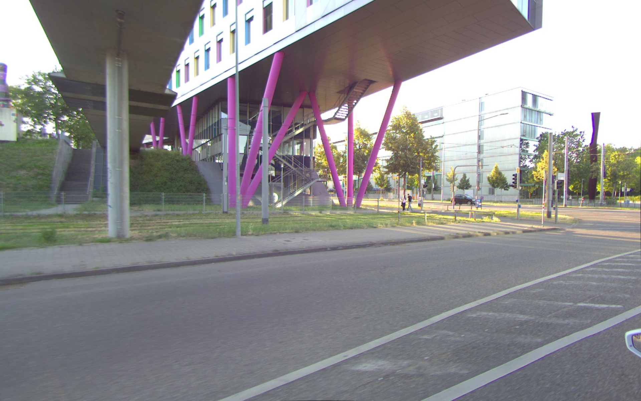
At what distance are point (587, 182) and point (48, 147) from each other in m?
89.4

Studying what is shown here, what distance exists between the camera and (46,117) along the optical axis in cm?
3902

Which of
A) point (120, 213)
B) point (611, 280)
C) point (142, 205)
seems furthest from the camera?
point (142, 205)

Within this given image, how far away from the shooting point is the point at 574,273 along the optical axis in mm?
6921

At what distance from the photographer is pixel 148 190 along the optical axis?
102ft

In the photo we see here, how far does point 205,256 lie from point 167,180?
91.3 feet

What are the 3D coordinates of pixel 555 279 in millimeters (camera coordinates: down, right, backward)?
(1421, 4521, -6389)

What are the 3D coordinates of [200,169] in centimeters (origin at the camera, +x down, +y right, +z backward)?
(-355, -1374, -3687)

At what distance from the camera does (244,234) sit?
12.2 m

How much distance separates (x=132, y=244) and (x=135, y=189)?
2445 centimetres

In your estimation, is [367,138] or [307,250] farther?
[367,138]

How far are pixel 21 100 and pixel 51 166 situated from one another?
1827cm

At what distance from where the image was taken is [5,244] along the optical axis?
8566 millimetres

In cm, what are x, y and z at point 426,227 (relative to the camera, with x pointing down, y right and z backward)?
(114, 511, -1628)

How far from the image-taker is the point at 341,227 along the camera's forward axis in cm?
1499

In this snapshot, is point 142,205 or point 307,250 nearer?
point 307,250

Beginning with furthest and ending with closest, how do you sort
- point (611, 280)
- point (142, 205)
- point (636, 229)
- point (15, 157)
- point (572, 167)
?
point (572, 167) → point (15, 157) → point (142, 205) → point (636, 229) → point (611, 280)

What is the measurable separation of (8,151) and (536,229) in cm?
4200

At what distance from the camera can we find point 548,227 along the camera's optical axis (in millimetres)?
18951

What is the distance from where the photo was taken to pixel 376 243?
11487 mm

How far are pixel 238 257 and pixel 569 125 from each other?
8655 cm

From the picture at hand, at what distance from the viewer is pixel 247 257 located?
28.8 feet
